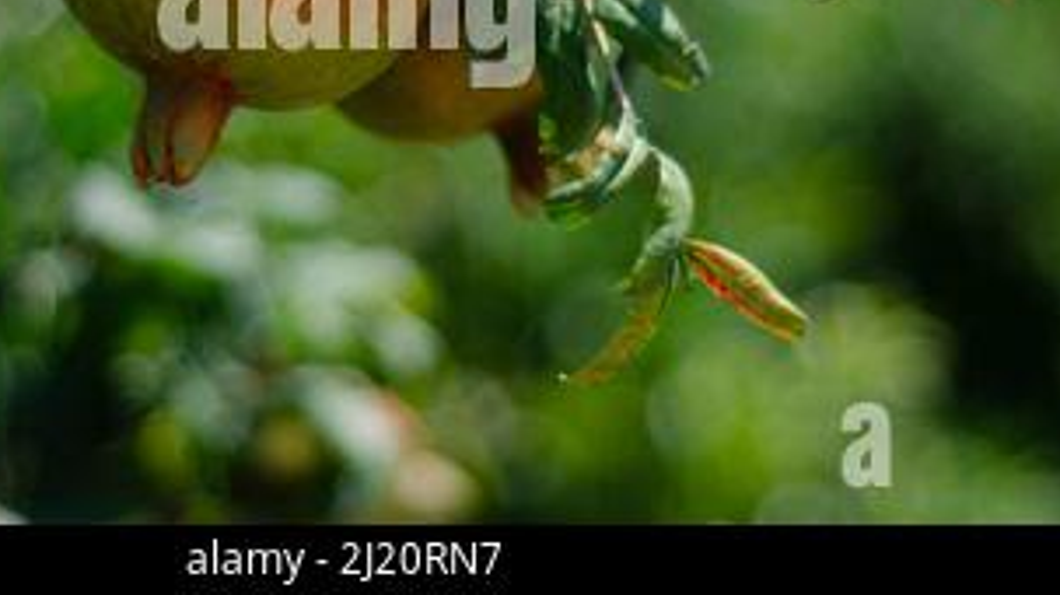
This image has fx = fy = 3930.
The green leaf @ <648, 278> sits 74.1 centimetres from the camera.
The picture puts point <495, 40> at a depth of 76.4 centimetres.
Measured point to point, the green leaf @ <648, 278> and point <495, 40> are 5.8 centimetres apart.
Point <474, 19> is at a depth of 75.9 centimetres.
